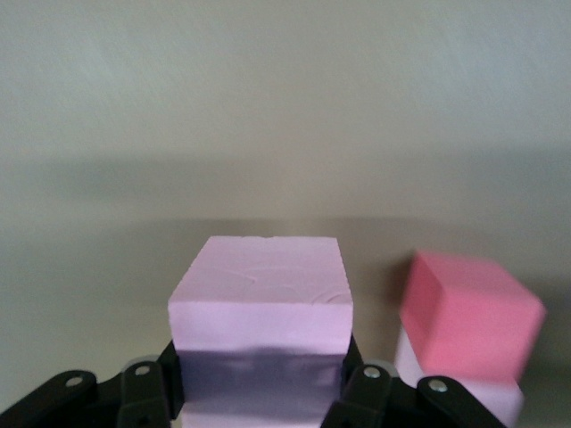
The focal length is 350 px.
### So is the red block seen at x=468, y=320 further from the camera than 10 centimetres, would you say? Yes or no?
yes

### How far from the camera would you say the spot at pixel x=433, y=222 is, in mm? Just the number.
251

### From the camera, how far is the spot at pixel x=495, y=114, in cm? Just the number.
22.8

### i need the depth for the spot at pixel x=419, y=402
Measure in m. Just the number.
0.105

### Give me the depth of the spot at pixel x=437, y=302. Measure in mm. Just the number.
211

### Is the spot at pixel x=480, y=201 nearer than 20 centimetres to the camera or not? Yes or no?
no

